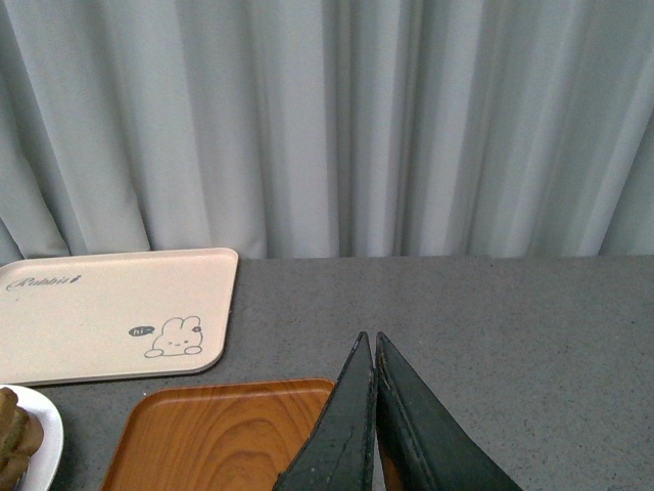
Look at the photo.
How distant is the spot at (384, 313) from the spot at (308, 332)? Measure in inches.
4.4 in
How far away does the spot at (319, 140) sit from the point where this was shot? Measure in inches.
23.3 in
The spot at (384, 313) or the spot at (123, 463), which one's closer?
The spot at (123, 463)
The spot at (19, 295) — depth? Measure in inches.
23.8 in
Range to the spot at (29, 275)? Measure in inches.
25.5 in
camera to the spot at (308, 332) distance pls
Measure in inches.
20.9 in
The spot at (123, 463) and the spot at (29, 275): distance? Measure in inches.
16.9 in
